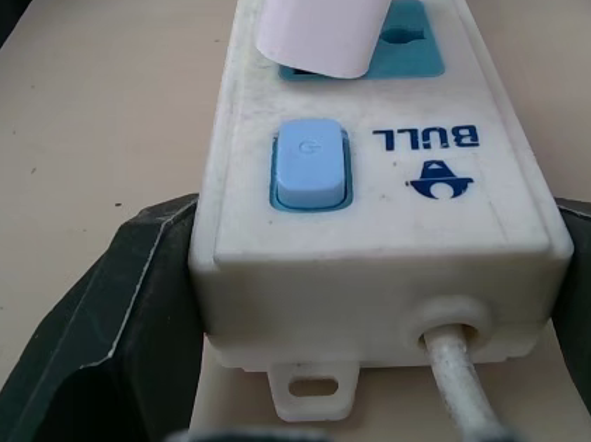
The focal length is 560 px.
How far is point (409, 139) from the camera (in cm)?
9.4
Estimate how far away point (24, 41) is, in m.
0.195
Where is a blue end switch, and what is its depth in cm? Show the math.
Location: (308, 164)
Endpoints: (271, 164), (350, 164)
Apparent span = 350 − 271 = 79 px
Actual span ≈ 1.2 cm
Depth = focal length × actual span / apparent span = 560 × 1.2 / 79 = 8.5 cm
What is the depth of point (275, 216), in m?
0.083
